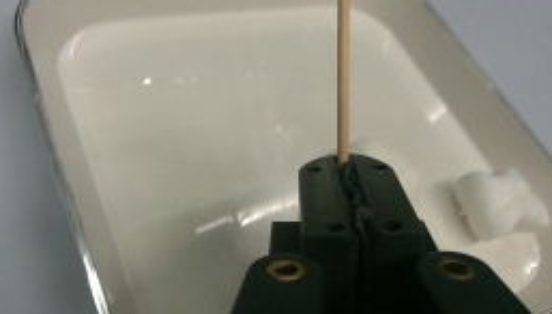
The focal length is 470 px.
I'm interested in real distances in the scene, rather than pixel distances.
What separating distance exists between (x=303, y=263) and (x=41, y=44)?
11.1cm

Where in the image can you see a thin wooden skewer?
(342, 41)

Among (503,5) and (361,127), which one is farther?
(503,5)

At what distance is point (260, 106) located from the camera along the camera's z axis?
0.529ft

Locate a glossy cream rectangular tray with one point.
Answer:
(46, 84)

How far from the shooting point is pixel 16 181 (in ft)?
0.413

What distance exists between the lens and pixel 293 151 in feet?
0.506

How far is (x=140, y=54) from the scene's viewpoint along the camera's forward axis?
0.160 metres

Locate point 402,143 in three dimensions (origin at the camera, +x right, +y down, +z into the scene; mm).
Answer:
(47, -5, 169)

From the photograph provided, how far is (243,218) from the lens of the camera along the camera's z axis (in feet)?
0.444

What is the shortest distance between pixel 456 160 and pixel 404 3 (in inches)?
2.84

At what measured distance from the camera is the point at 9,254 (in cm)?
11.5

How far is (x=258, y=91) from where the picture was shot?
0.165m

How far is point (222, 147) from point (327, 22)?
0.270 feet

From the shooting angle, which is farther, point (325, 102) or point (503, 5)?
point (503, 5)

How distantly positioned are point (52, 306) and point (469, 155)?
146mm

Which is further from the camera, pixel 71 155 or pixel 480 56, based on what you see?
pixel 480 56

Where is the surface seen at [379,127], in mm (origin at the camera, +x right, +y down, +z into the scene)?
(38, -11, 171)

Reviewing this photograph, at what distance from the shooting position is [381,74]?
0.618ft
